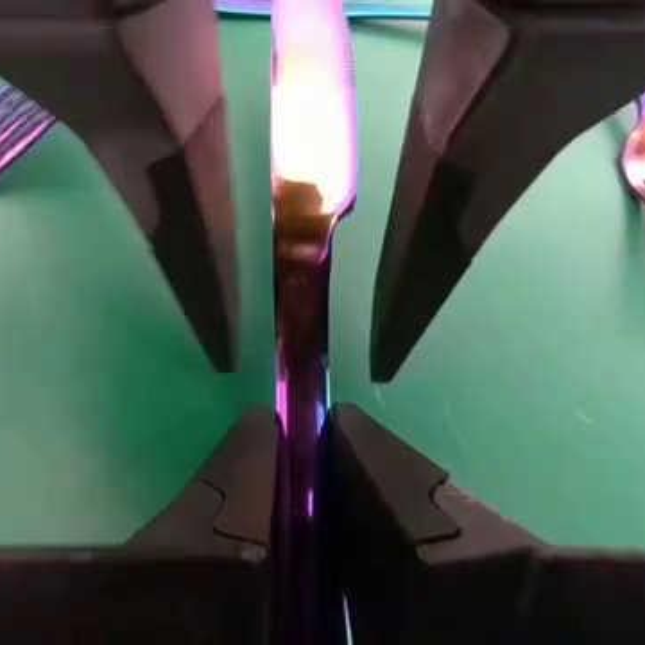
Is the knife @ (300, 215) less than 0.02 m away from the gripper tips or not?
A: Yes
B: No

B

